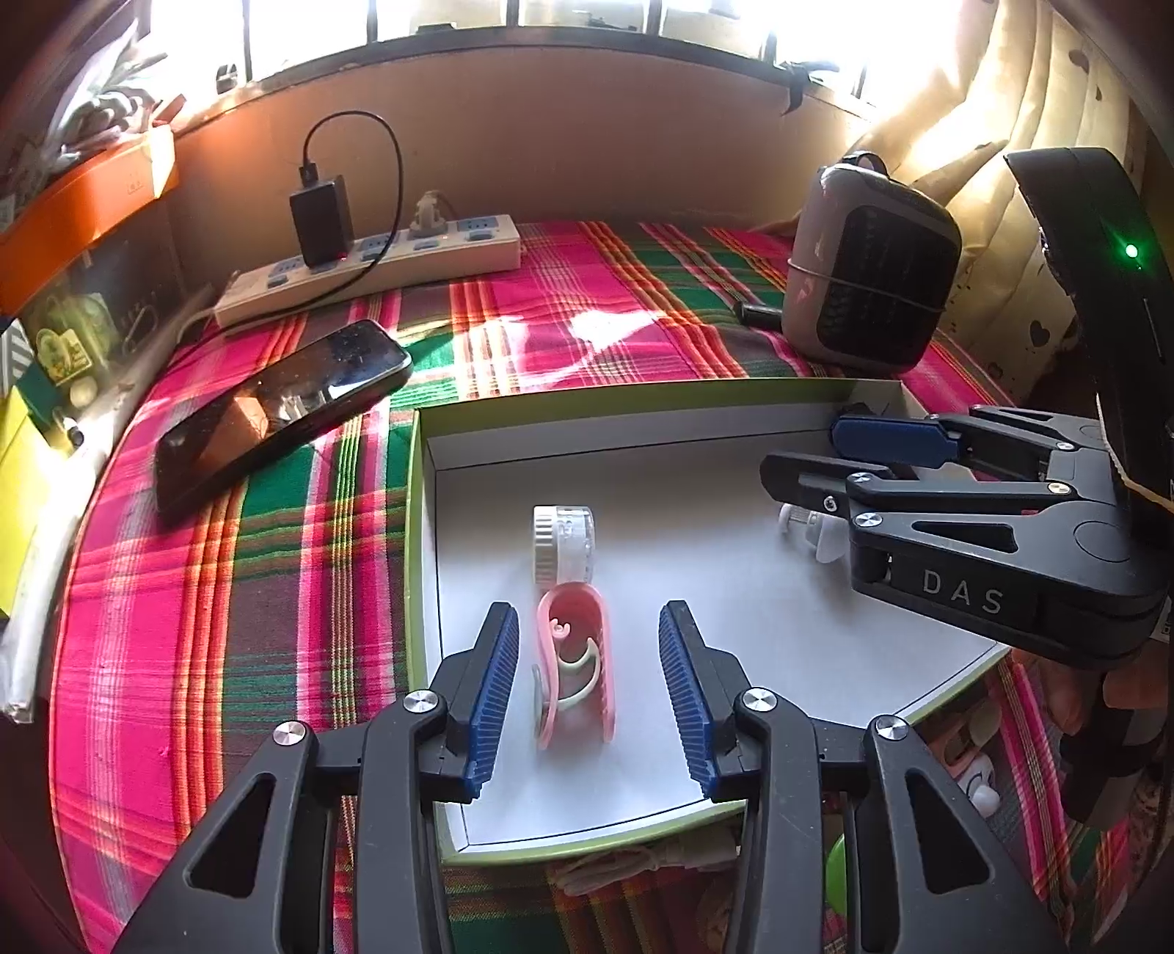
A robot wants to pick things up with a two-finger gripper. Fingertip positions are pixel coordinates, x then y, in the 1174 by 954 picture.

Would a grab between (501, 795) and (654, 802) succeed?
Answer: No

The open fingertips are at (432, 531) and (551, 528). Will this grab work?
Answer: No

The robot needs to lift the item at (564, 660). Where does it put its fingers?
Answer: [[502, 636], [641, 634]]

